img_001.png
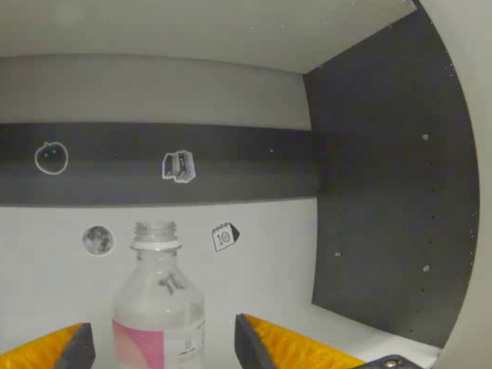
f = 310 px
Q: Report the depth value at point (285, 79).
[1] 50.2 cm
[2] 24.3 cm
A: 1
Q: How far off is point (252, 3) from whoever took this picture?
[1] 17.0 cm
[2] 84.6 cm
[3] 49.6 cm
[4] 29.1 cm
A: 4
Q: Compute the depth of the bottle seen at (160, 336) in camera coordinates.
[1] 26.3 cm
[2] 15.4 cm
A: 2
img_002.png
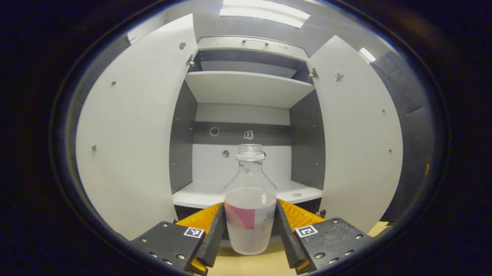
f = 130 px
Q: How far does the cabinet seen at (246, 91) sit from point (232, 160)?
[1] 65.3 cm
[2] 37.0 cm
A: 2
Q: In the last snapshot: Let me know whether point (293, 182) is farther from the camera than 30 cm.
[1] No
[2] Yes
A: 2
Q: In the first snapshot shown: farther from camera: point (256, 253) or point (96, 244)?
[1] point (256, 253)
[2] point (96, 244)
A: 1
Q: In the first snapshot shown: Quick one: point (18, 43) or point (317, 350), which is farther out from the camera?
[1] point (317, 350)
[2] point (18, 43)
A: 2
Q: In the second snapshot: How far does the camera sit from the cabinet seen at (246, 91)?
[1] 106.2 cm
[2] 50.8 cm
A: 2
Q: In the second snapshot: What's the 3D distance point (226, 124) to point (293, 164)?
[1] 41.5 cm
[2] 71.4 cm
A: 1
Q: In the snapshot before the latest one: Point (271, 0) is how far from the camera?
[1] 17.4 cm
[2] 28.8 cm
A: 2
